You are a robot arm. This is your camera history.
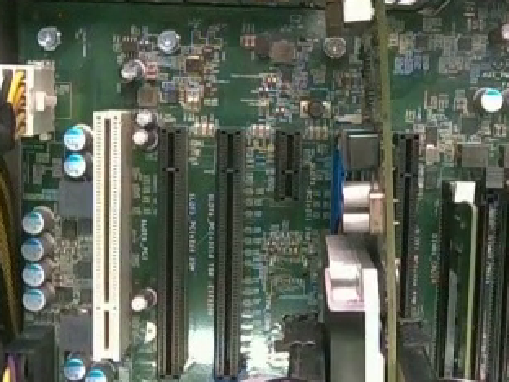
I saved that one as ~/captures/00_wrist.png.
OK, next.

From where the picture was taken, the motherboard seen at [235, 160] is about 226 mm away.
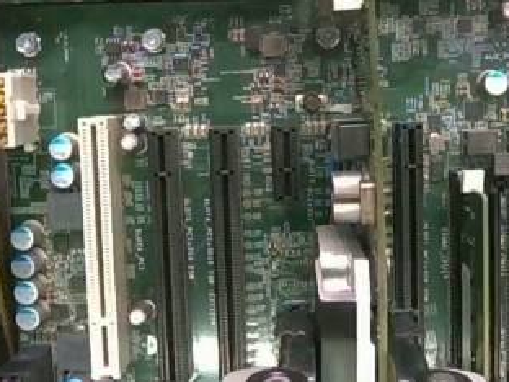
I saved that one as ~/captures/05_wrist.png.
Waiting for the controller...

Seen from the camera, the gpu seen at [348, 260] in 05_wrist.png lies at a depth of 147 mm.
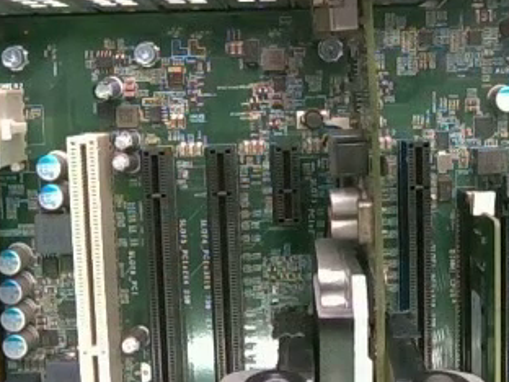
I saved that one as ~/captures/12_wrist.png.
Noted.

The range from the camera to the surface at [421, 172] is 199 mm.
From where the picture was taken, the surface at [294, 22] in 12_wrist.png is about 201 mm away.
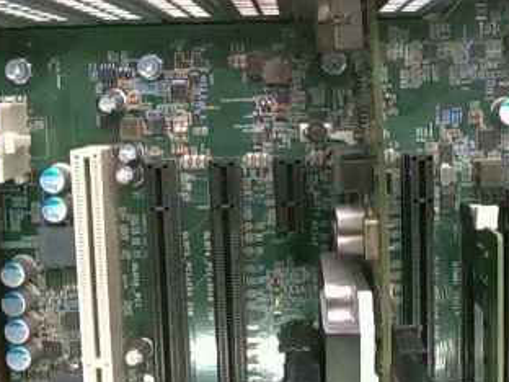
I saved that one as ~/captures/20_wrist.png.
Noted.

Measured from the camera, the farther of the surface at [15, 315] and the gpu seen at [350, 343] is the surface at [15, 315].
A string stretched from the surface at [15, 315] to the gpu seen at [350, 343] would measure 124 mm.
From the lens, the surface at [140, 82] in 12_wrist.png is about 207 mm away.
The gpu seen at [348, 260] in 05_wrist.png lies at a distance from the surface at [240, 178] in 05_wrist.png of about 79 mm.
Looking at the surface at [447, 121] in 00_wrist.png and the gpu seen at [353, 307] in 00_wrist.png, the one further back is the surface at [447, 121] in 00_wrist.png.
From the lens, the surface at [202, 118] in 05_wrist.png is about 218 mm away.
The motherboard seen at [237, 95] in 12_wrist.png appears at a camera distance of 206 mm.
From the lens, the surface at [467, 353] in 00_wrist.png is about 229 mm away.
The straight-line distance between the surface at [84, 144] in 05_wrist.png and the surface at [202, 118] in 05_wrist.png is 39 mm.
